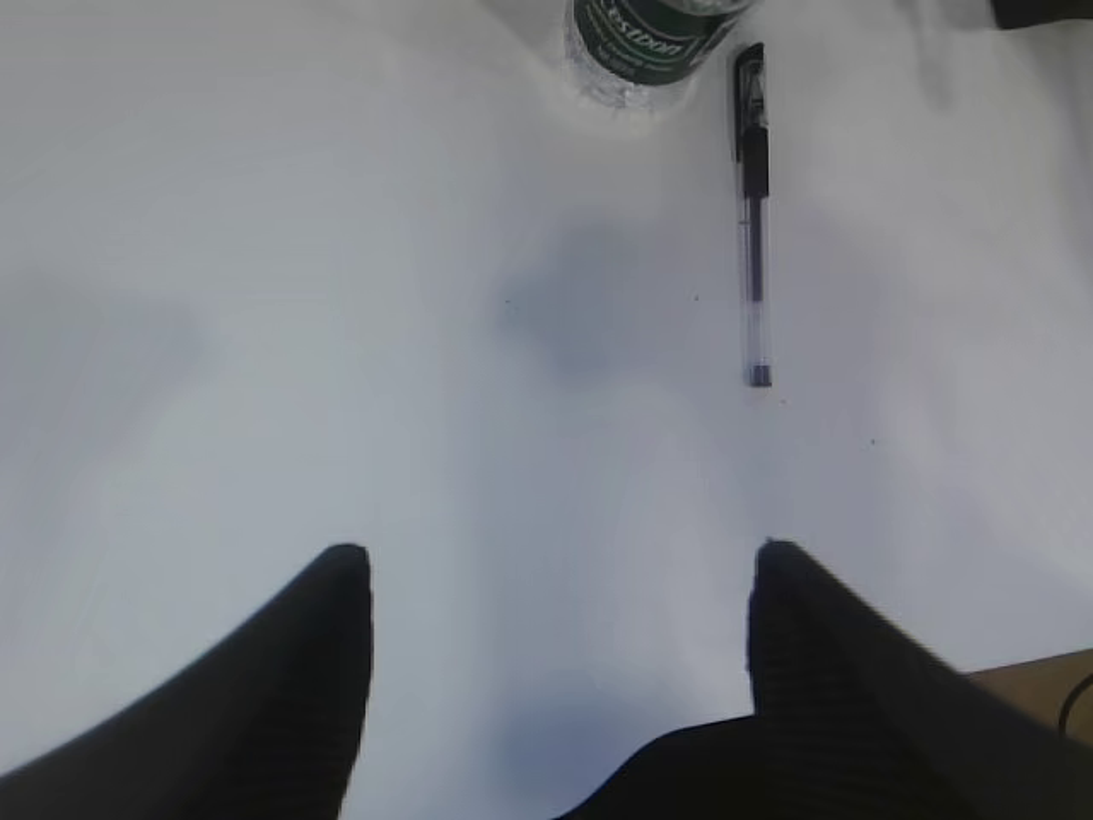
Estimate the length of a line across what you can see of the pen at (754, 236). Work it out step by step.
Actual size ≈ 15.1 cm
Endpoints: (748, 47), (759, 387)
Size in pixels = sqrt((759 - 748)^2 + (387 - 47)^2) = 340 px
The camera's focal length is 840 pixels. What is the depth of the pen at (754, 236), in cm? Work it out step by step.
Depth = focal length * actual size / size in pixels = 840 * 15.1 / 340 = 37.3 cm
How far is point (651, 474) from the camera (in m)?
0.353
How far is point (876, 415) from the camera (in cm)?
37.6
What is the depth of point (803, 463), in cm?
36.7
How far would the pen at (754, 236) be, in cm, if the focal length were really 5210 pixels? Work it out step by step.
Depth = focal length * actual size / size in pixels = 5210 * 15.1 / 340 = 231.4 cm
